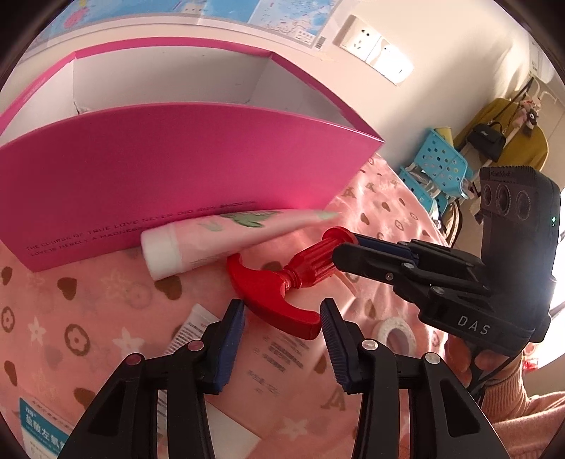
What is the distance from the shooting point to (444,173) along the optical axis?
24.53 inches

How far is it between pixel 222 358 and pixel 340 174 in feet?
0.54

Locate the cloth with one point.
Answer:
[88, 318]

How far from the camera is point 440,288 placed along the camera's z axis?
3.49 inches

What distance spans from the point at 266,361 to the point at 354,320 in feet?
0.32

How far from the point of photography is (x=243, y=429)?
0.08 metres

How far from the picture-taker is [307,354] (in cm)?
11.9

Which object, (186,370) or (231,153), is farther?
(231,153)

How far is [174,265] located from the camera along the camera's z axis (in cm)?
11.1

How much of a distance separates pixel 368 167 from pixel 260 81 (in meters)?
0.24

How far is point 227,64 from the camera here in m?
0.22

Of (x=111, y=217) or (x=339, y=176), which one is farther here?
(x=339, y=176)

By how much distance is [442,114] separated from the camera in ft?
1.82

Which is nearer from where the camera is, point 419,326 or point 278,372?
point 278,372

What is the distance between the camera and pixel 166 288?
0.13 metres

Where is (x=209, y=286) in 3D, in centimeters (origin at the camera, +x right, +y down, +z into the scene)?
(-5.0, 2.6, 14.2)

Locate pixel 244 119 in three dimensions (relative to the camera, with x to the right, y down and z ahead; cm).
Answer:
(-1.8, -6.1, 8.8)

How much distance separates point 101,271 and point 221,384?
0.381ft
